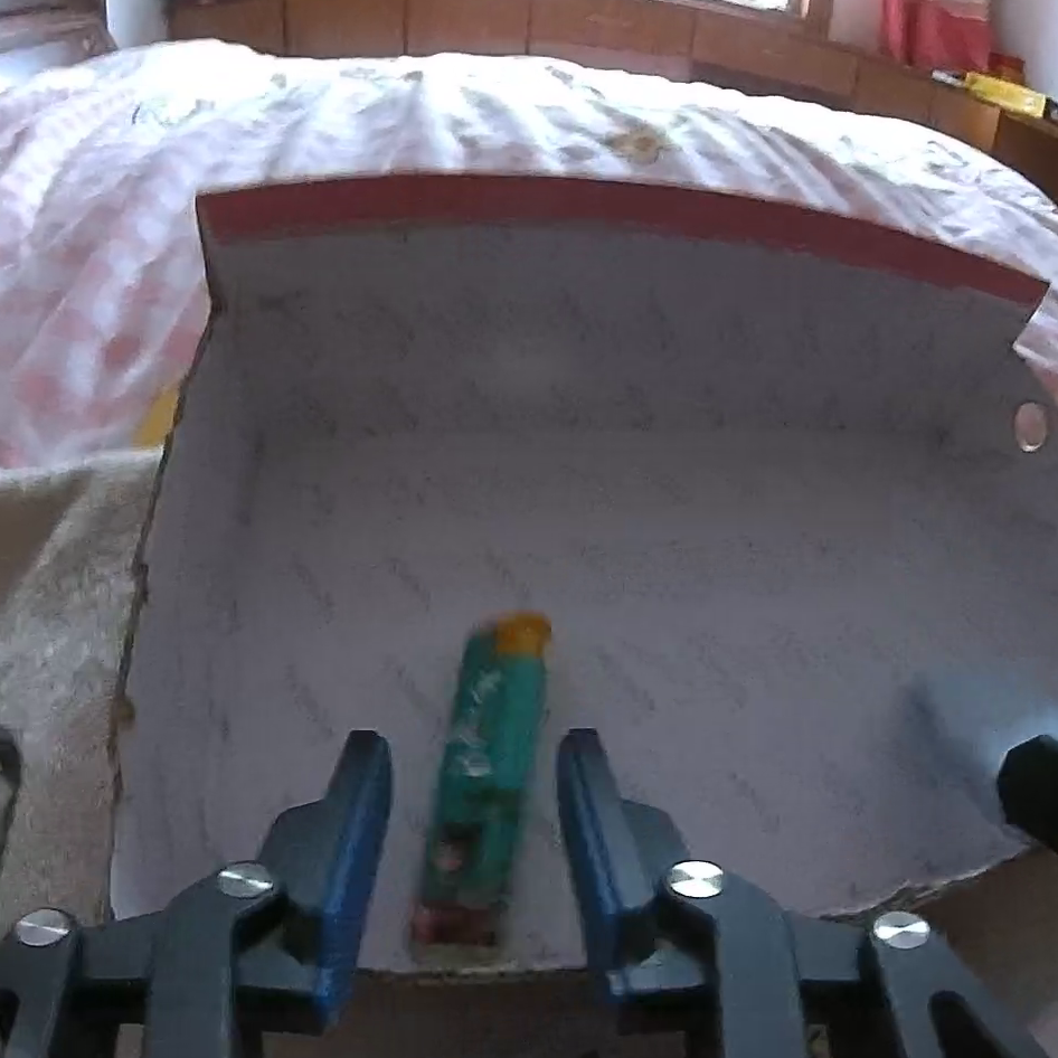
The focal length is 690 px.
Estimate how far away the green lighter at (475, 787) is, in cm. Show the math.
True size ≈ 2.0 cm
Opposite edges: (437, 780), (526, 797)
Apparent size = √((526 - 437)² + (797 - 780)²) = 91 px
Depth = focal length × true size / apparent size = 690 × 2.0 / 91 = 15.2 cm
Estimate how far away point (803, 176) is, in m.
0.375
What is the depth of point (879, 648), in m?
0.182
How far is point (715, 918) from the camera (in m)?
0.070
